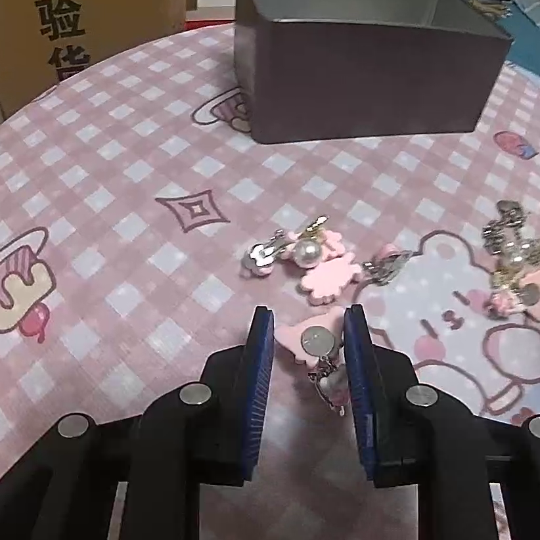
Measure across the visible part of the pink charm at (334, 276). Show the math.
Physical span ≈ 2.2 cm
Endpoints: (308, 295), (354, 262)
Apparent span = √((354 − 308)² + (295 − 262)²) = 57 px
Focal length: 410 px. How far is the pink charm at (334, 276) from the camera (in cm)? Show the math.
Distance = focal length × physical span / apparent span = 410 × 2.2 / 57 = 15.8 cm
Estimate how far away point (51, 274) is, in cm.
13.9
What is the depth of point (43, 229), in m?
0.152
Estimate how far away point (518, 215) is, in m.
0.196
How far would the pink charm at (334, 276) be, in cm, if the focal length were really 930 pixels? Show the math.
Distance = focal length × physical span / apparent span = 930 × 2.2 / 57 = 35.9 cm
